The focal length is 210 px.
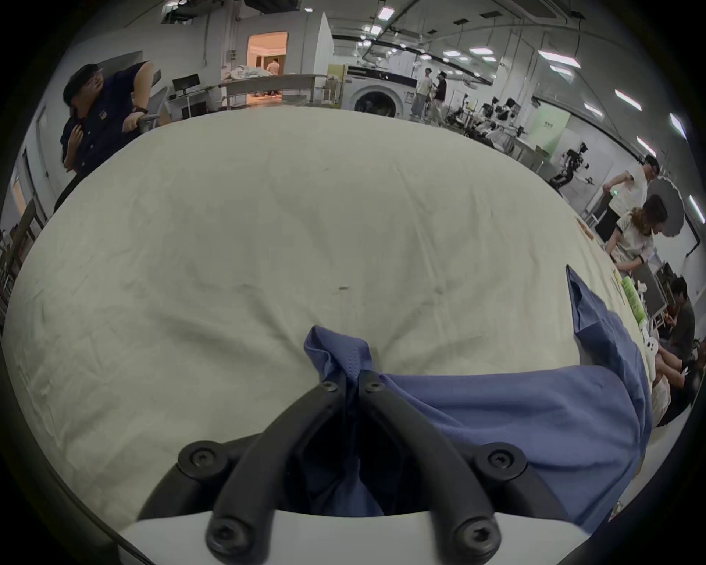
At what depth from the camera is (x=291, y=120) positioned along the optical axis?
383 mm

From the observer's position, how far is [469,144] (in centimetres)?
57.2

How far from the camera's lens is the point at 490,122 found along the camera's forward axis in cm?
315.8

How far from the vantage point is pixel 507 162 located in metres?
0.58

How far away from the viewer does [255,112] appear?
0.46m

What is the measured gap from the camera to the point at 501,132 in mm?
2958

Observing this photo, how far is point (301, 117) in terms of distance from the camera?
1.334ft

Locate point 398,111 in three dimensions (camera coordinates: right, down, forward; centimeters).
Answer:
(38.2, -146.1, 135.9)

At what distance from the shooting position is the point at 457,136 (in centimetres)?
62.5

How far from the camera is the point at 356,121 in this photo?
1.419 feet
